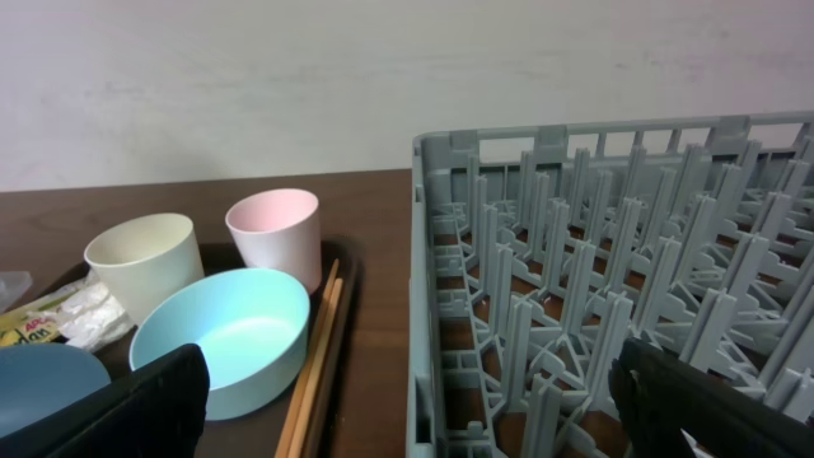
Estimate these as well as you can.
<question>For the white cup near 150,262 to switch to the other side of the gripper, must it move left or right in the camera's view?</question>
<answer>right</answer>
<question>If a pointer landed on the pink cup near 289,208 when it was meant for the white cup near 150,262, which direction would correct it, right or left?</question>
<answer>left</answer>
